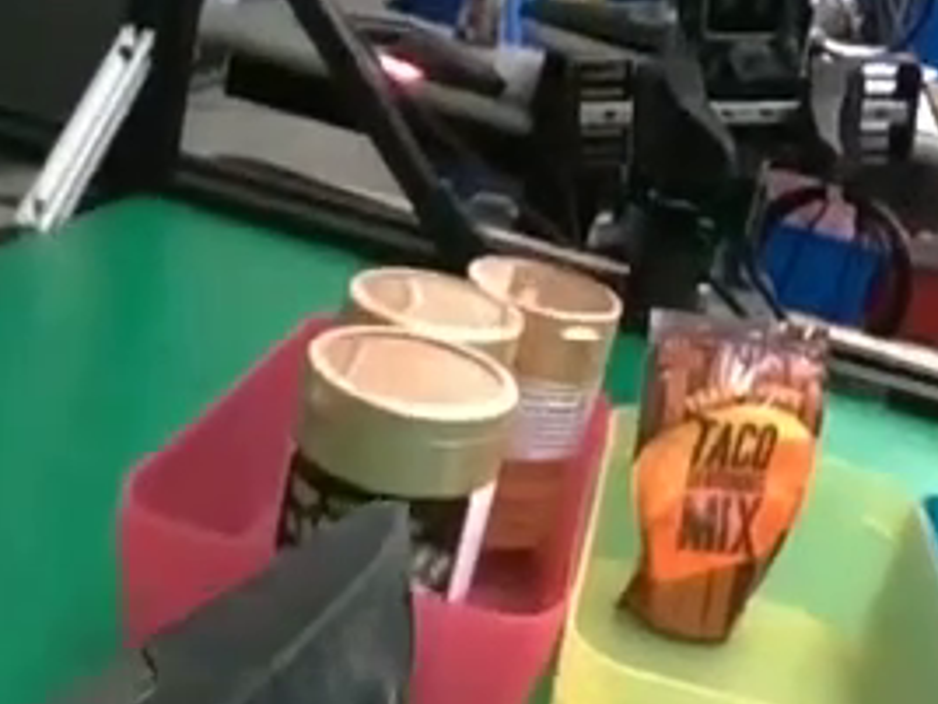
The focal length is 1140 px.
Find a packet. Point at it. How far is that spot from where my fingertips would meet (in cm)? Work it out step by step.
Where the fingertips would meet: at (731, 555), depth ≈ 10.9 cm
Packet: at (733, 369), depth ≈ 38.5 cm
Forward = object depth - fingertip depth = 38.5 - 10.9 = 27.6 cm
Right of the fingertips ≈ 2.7 cm
Down from the fingertips ≈ -1.6 cm
Total distance = √(forward² + right² + down²) = √(27.6² + 2.7² + (-1.6)²) = 27.8 cm
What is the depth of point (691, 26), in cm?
56.4
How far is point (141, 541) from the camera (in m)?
0.268
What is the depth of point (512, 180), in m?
0.974
